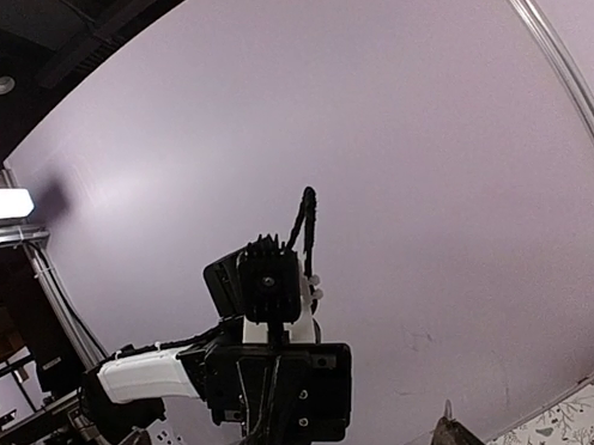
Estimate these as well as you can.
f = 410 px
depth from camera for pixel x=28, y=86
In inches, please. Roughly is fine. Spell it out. Ninety-one inches.
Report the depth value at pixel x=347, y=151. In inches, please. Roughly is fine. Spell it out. Twenty-five inches.
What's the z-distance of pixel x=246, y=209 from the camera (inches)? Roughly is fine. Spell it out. Twenty-six inches.
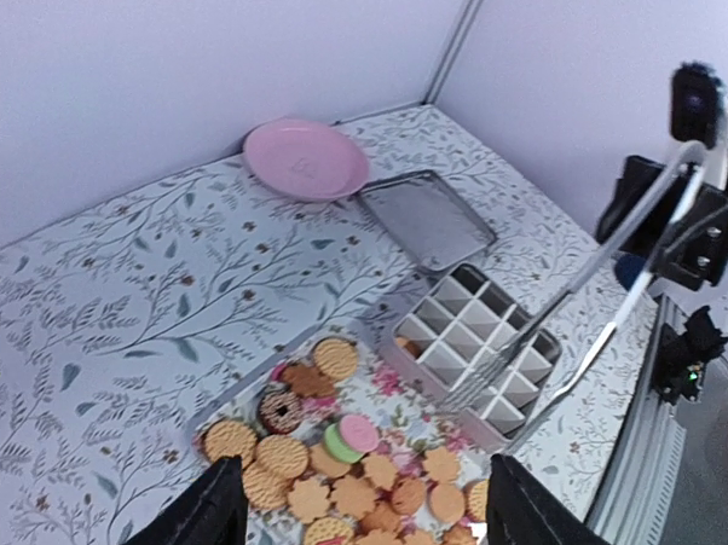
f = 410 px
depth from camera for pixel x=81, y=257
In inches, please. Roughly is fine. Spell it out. Sixteen inches.
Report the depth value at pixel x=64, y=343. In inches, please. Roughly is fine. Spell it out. Fourteen inches.
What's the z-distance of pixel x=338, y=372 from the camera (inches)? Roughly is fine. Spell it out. Sixteen inches.
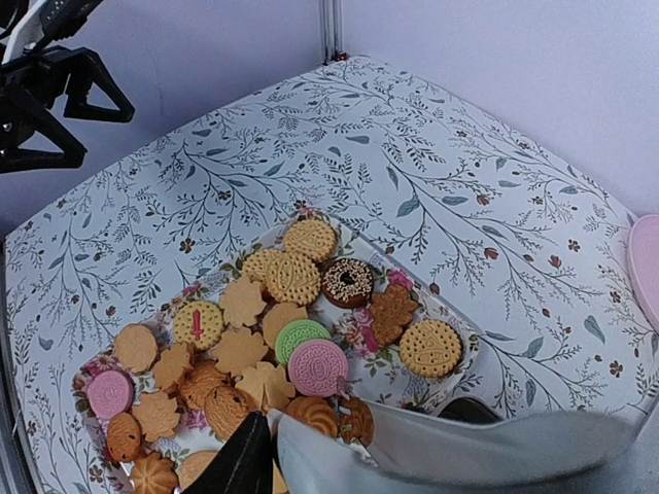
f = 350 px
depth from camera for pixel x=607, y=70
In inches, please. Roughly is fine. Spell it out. Twelve inches.
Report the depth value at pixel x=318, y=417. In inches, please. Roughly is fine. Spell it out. Nine inches.
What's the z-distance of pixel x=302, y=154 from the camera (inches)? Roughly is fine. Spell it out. Seventeen inches.
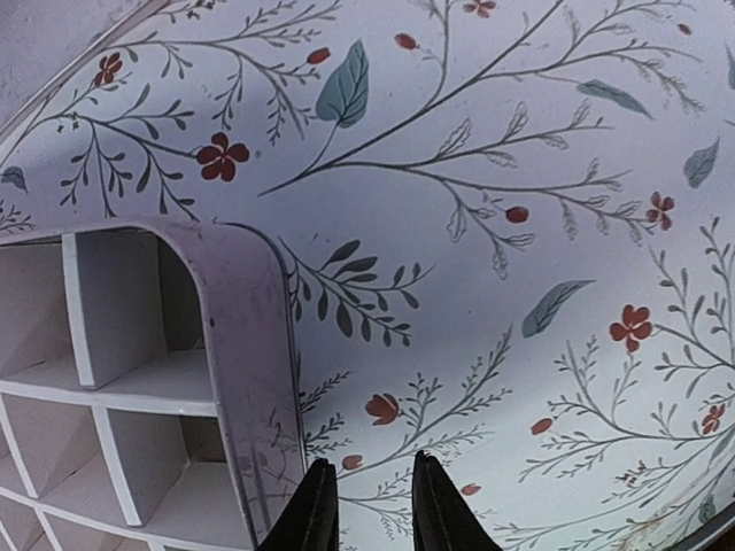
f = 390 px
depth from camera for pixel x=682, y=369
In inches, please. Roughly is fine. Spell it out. Five inches.
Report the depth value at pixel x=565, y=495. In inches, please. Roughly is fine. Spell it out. Five inches.
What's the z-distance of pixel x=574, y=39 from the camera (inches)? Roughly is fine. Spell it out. Five inches.
